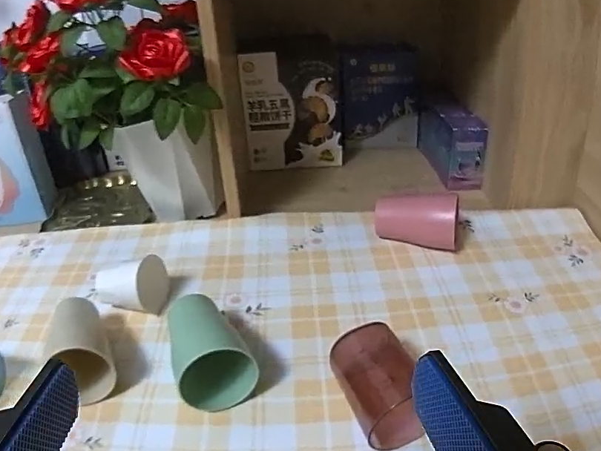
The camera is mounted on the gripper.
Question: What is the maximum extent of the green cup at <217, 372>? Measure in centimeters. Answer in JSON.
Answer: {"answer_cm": 11.6}

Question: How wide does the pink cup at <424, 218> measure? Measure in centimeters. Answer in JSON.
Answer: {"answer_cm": 6.2}

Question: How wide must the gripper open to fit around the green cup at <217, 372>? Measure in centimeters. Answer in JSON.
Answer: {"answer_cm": 6.2}

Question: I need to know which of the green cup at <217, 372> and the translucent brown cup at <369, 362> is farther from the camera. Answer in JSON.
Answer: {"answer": "green cup"}

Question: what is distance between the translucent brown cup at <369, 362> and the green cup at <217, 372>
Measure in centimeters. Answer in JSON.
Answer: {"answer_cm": 14.9}

